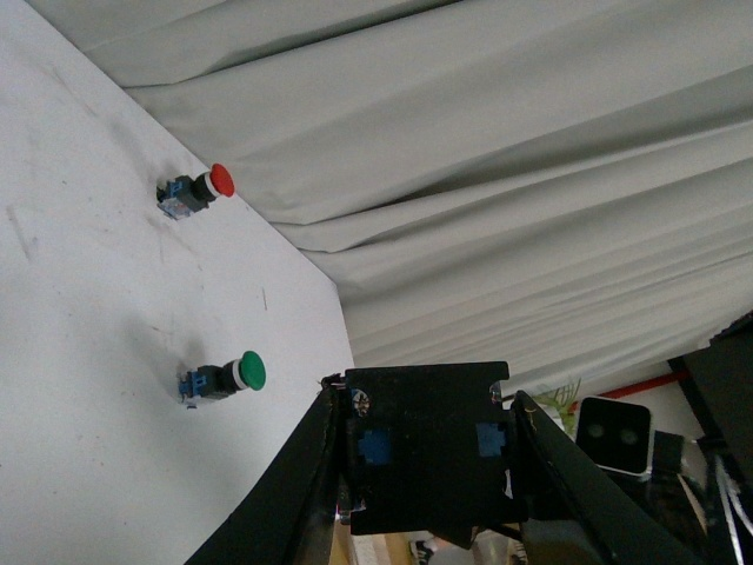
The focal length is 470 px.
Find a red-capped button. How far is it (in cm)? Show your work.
Pixel: (220, 177)
Edges: (214, 165), (229, 196)
Size in pixels = √((229 - 214)² + (196 - 165)²) = 34 px
Physical size ≈ 3.5 cm
Distance from the camera = focal length × physical size / size in pixels = 470 × 3.5 / 34 = 48.4 cm
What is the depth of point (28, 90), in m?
0.377
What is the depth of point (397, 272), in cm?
99.7
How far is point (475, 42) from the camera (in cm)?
50.8
